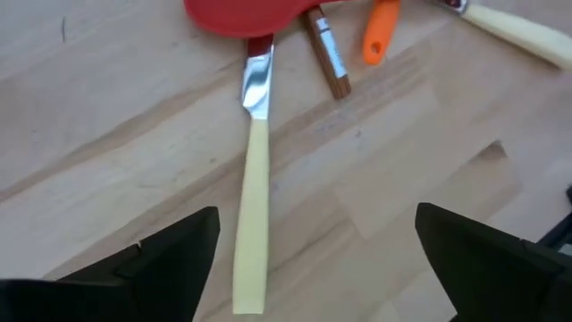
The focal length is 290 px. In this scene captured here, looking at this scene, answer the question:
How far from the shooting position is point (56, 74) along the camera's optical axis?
0.143 metres

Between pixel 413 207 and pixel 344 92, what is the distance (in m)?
0.093

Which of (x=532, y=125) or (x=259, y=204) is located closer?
(x=259, y=204)

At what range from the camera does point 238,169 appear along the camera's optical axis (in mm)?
166

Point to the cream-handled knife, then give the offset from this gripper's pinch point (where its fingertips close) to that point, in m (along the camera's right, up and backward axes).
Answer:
(252, 189), offset (-0.030, 0.005, -0.051)

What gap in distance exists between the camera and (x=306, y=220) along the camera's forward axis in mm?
180

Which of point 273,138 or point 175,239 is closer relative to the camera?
point 175,239

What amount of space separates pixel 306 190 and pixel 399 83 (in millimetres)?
97

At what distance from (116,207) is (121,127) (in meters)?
0.041

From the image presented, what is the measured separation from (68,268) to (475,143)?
0.873ft

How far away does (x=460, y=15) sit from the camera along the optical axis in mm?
206

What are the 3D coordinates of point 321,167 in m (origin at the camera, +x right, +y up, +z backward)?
(0.021, -0.002, -0.183)

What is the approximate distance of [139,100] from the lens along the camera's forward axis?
153 millimetres

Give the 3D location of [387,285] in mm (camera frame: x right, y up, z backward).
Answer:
(67, -83, -196)

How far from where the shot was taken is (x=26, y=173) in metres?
0.139

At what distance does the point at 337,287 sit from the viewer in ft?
0.610

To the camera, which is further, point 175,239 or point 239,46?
point 239,46

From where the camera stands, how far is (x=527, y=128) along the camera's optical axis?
22.4 centimetres

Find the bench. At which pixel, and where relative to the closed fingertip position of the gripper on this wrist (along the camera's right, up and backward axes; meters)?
(108, 117), offset (-0.103, 0.043, -0.039)
